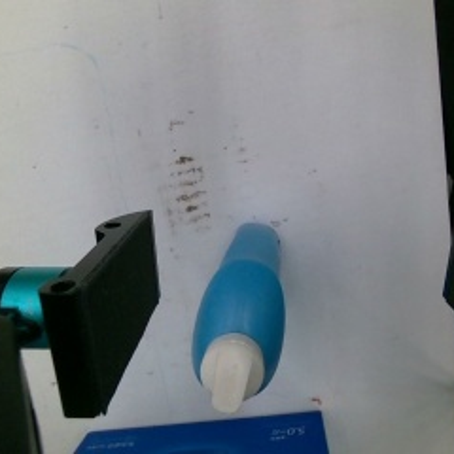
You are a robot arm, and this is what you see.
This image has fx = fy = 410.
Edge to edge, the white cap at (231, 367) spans 33 millimeters.
